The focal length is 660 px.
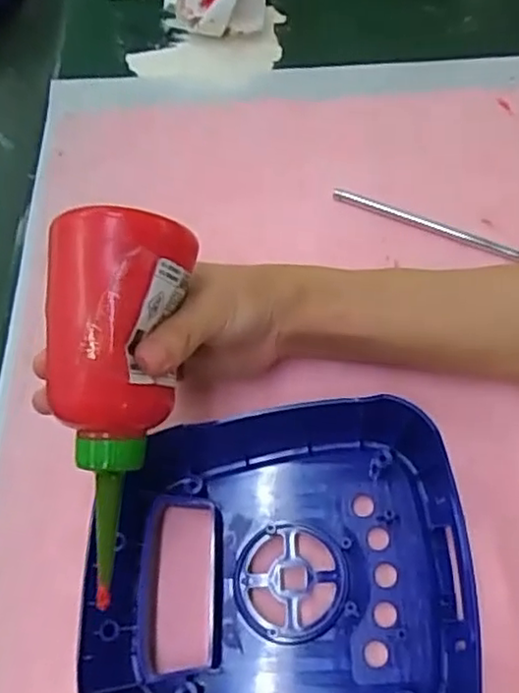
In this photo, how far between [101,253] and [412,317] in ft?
0.560

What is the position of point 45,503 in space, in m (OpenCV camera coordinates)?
(-0.113, 0.084, 0.363)

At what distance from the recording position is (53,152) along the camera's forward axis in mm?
486

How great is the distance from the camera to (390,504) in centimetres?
34.6

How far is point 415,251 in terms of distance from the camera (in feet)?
1.404

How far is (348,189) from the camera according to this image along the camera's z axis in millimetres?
446

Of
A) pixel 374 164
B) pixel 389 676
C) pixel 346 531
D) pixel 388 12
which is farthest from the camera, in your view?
pixel 388 12

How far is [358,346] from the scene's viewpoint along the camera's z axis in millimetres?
371

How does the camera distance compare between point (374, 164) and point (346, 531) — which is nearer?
point (346, 531)

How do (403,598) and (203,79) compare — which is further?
(203,79)

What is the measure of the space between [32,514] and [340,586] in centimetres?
16.6

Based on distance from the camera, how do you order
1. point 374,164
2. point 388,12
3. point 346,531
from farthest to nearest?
point 388,12, point 374,164, point 346,531

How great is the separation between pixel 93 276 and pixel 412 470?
7.70 inches

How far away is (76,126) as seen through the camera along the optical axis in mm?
487

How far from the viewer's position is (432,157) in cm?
47.1

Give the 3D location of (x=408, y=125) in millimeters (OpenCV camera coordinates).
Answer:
(109, -162, 474)

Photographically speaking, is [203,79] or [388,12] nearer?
[203,79]

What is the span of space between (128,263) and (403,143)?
0.277 m

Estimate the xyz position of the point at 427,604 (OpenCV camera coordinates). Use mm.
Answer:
(83, 127, 325)

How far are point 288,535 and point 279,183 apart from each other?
0.781 ft

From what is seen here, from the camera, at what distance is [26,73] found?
1.770ft

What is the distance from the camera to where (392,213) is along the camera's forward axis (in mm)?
436

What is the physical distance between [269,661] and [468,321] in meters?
0.201
